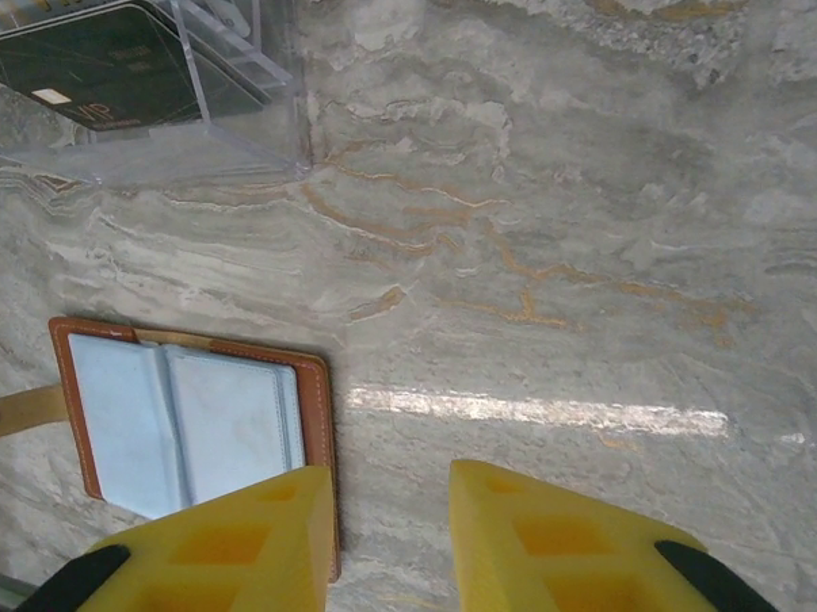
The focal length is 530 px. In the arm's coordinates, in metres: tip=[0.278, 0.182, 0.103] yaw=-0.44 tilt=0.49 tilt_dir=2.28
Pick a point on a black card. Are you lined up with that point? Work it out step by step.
Black card: pixel (107, 67)
Where the gripper would land: (509, 333)
Gap right in the picture ≈ -0.113 m
Gap up in the picture ≈ 0.085 m
Picture right, in the arm's axes = (cos(yaw), sin(yaw)) = (cos(-0.44), sin(-0.44)) = (0.905, -0.426)
Picture up, in the arm's axes = (-sin(yaw), cos(yaw)) = (0.426, 0.905)
Move = gap right · picture right + gap up · picture up = -0.113 · (0.905, -0.426) + 0.085 · (0.426, 0.905) = (-0.066, 0.125) m
Goal = tip + move = (0.278, 0.182) + (-0.066, 0.125) = (0.212, 0.307) m
Length of the move = √((-0.066)² + 0.125²) = 0.141 m
Lined up (within 0.02 m)? 0.141 ≥ 0.02, so no
